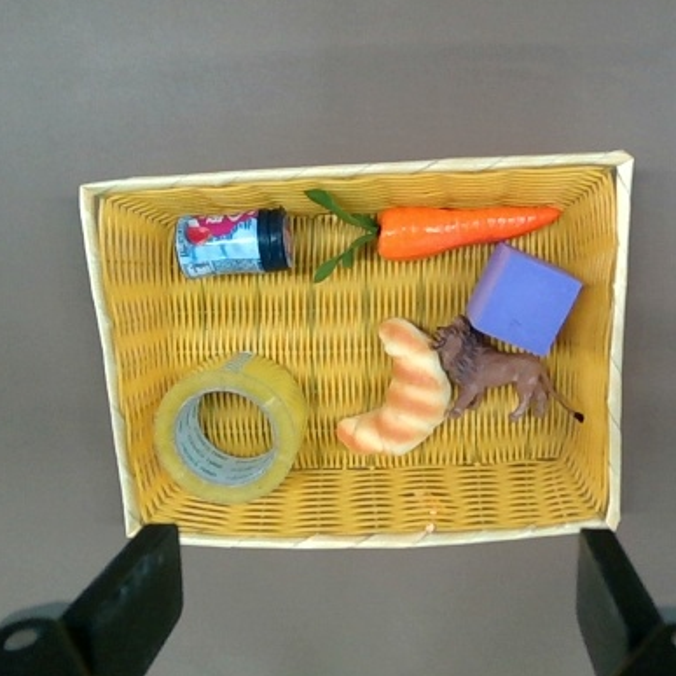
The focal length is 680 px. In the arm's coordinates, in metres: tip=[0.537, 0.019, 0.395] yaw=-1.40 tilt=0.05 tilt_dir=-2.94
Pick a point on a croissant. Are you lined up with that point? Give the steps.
Croissant: pixel (420, 390)
Going straight down, the gripper lands at: (411, 292)
Error right in the image ≈ 0.007 m
Error up in the image ≈ -0.073 m
Image right, in the arm's axes = (cos(yaw), sin(yaw)) = (cos(-1.40), sin(-1.40)) = (0.170, -0.985)
Image up, in the arm's axes = (-sin(yaw), cos(yaw)) = (0.985, 0.170)
Move = error right × image right + error up × image up = 0.007 × (0.170, -0.985) + (-0.073) × (0.985, 0.170) = (-0.071, -0.019) m
Target = tip + move = (0.537, 0.019) + (-0.071, -0.019) = (0.466, 0.000) m
Distance to move = √((-0.071)² + (-0.019)²) = 0.073 m
Lined up (within 0.02 m)? 0.073 ≥ 0.02, so no
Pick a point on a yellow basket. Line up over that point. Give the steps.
Yellow basket: pixel (489, 477)
Going straight down, the gripper lands at: (411, 292)
Error right in the image ≈ 0.063 m
Error up in the image ≈ -0.155 m
Image right, in the arm's axes = (cos(yaw), sin(yaw)) = (cos(-1.40), sin(-1.40)) = (0.170, -0.985)
Image up, in the arm's axes = (-sin(yaw), cos(yaw)) = (0.985, 0.170)
Move = error right × image right + error up × image up = 0.063 × (0.170, -0.985) + (-0.155) × (0.985, 0.170) = (-0.142, -0.088) m
Target = tip + move = (0.537, 0.019) + (-0.142, -0.088) = (0.395, -0.069) m
Distance to move = √((-0.142)² + (-0.088)²) = 0.167 m
Lined up before the move (within 0.02 m)? 0.167 ≥ 0.02, so no
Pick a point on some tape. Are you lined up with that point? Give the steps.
Tape: pixel (219, 477)
Going straight down, the gripper lands at: (411, 292)
Error right in the image ≈ -0.155 m
Error up in the image ≈ -0.143 m
Image right, in the arm's axes = (cos(yaw), sin(yaw)) = (cos(-1.40), sin(-1.40)) = (0.170, -0.985)
Image up, in the arm's axes = (-sin(yaw), cos(yaw)) = (0.985, 0.170)
Move = error right × image right + error up × image up = -0.155 × (0.170, -0.985) + (-0.143) × (0.985, 0.170) = (-0.167, 0.128) m
Target = tip + move = (0.537, 0.019) + (-0.167, 0.128) = (0.370, 0.147) m
Distance to move = √((-0.167)² + 0.128²) = 0.210 m
Lined up (within 0.02 m)? 0.210 ≥ 0.02, so no
